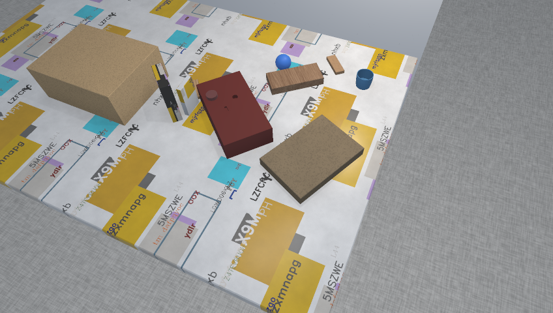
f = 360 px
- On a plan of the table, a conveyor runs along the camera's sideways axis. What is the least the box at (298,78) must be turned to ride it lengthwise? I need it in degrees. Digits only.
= 15
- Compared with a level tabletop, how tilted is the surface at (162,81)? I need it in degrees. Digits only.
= 0
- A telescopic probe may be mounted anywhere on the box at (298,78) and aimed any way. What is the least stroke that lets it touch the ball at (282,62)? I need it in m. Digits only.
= 0.006
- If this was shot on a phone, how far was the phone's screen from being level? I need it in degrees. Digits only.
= 35
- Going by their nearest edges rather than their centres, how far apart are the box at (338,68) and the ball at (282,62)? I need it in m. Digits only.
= 0.096
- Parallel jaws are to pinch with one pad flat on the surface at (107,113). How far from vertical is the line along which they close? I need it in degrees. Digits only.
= 90
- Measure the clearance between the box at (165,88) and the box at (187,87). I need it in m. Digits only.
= 0.008
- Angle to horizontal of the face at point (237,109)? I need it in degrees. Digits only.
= 0
